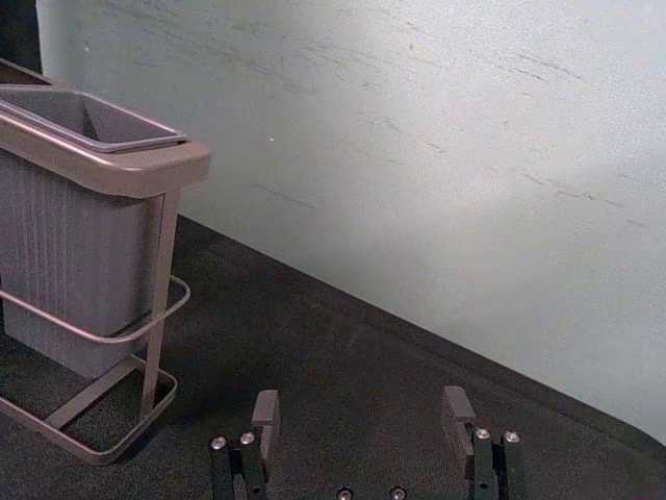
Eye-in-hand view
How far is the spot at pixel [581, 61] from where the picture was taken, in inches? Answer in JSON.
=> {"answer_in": 21.3}
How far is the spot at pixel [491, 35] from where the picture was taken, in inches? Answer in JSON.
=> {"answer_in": 22.2}
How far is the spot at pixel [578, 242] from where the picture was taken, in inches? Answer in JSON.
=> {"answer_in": 24.5}
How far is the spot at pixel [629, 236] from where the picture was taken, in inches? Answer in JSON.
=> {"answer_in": 23.5}
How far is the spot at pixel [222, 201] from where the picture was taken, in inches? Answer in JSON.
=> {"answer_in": 31.5}
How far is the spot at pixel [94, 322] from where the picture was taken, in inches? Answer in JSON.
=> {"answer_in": 7.2}
